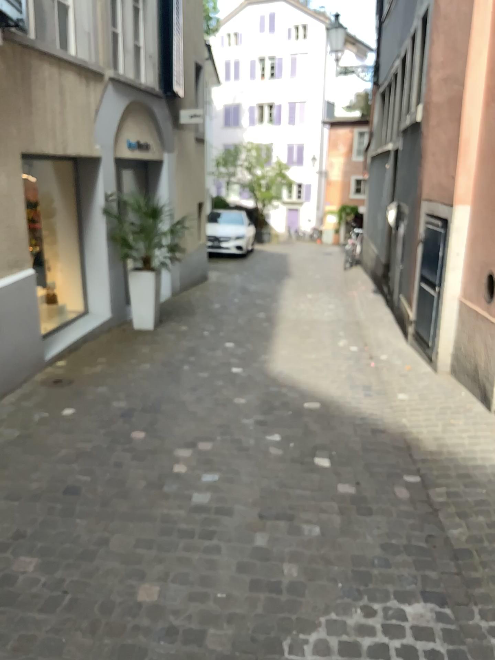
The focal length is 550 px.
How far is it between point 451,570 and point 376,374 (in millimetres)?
2623

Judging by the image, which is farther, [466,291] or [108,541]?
[466,291]

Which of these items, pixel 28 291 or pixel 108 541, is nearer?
pixel 108 541

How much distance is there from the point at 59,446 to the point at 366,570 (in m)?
1.95

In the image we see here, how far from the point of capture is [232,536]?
2.56 m

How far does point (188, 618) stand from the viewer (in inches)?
81.0

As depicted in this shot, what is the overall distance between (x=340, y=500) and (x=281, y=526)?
41 cm

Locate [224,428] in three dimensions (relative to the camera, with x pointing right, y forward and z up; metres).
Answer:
(-0.15, 3.74, -0.71)

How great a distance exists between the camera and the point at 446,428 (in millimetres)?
3768

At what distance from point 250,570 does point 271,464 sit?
0.96 meters

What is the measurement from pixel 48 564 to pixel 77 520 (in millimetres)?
317

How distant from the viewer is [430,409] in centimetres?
409

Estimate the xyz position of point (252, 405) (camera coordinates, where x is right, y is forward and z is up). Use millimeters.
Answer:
(47, 4164, -616)

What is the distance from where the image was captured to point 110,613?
6.78 feet

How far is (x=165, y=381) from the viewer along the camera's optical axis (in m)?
4.56

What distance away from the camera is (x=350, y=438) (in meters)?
3.65

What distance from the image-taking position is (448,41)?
464 cm

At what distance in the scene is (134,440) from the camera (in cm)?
348

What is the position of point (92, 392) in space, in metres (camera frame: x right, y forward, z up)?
(-1.19, 4.30, -0.54)

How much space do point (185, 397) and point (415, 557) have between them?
222cm
